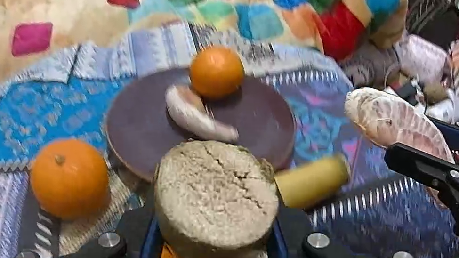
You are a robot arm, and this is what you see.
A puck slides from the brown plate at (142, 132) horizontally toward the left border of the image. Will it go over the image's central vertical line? no
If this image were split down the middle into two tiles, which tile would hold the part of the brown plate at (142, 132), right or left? left
